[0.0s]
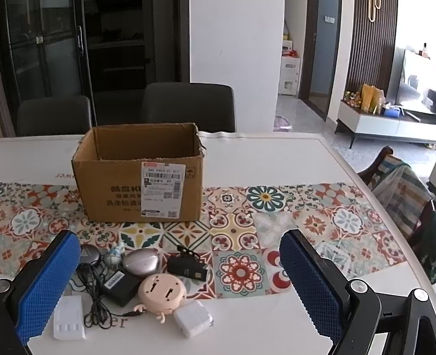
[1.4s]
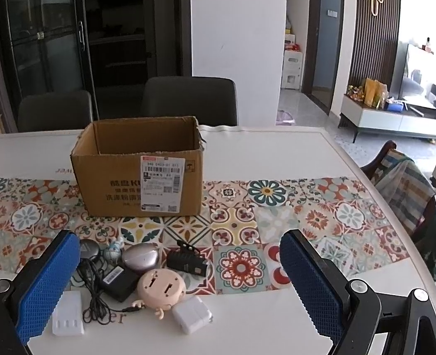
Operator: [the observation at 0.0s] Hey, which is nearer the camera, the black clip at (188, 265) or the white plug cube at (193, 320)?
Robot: The white plug cube, by the look of it.
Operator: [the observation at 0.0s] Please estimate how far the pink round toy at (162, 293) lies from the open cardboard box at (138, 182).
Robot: That's roughly 7.8 in.
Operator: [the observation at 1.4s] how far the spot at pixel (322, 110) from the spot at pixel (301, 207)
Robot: Estimated: 120.9 in.
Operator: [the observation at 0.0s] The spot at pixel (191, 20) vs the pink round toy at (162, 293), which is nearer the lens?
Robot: It's the pink round toy at (162, 293).
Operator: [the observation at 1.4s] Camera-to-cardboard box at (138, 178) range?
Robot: Depth: 17.2 in.
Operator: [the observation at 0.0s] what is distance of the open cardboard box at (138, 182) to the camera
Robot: I'd say 17.3 in.
